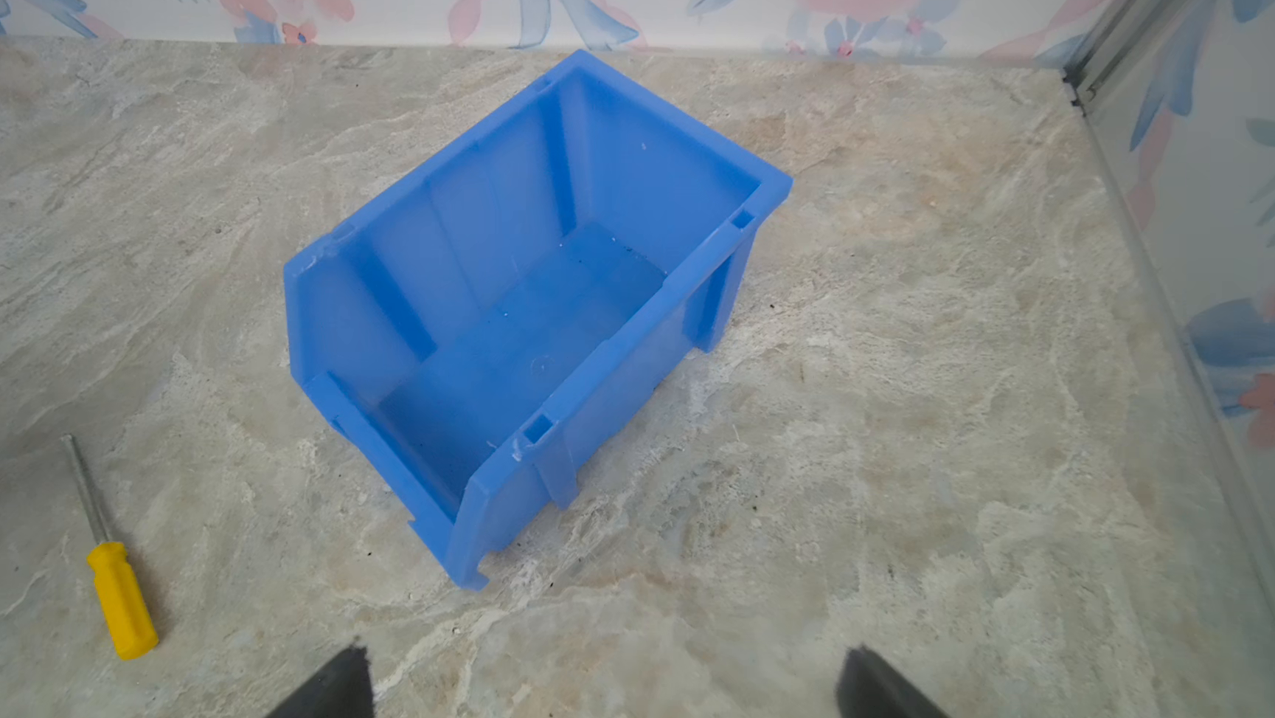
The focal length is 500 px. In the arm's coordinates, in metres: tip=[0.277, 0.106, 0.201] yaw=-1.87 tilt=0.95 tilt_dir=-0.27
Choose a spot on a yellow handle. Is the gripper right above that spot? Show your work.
Yellow handle: at (115, 582)
Spot straight below the gripper: (622, 668)
Error right in the picture ≈ -0.284 m
Error up in the picture ≈ 0.043 m
Picture right, in the arm's axes = (cos(yaw), sin(yaw)) = (cos(-1.87), sin(-1.87)) = (-0.295, -0.956)
Picture up, in the arm's axes = (-sin(yaw), cos(yaw)) = (0.956, -0.295)
Move = error right × picture right + error up × picture up = -0.284 × (-0.295, -0.956) + 0.043 × (0.956, -0.295) = (0.125, 0.259) m
Goal = tip + move = (0.277, 0.106) + (0.125, 0.259) = (0.402, 0.365) m
Distance to move = √(0.125² + 0.259²) = 0.288 m
Lined up (within 0.02 m)? 0.288 ≥ 0.02, so no
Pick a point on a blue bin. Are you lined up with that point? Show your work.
Blue bin: at (498, 308)
Spot straight below the gripper: (622, 668)
Error right in the picture ≈ -0.083 m
Error up in the picture ≈ 0.213 m
Picture right, in the arm's axes = (cos(yaw), sin(yaw)) = (cos(-1.87), sin(-1.87)) = (-0.295, -0.956)
Picture up, in the arm's axes = (-sin(yaw), cos(yaw)) = (0.956, -0.295)
Move = error right × picture right + error up × picture up = -0.083 × (-0.295, -0.956) + 0.213 × (0.956, -0.295) = (0.228, 0.017) m
Goal = tip + move = (0.277, 0.106) + (0.228, 0.017) = (0.505, 0.123) m
Distance to move = √(0.228² + 0.017²) = 0.229 m
Lined up (within 0.02 m)? 0.229 ≥ 0.02, so no
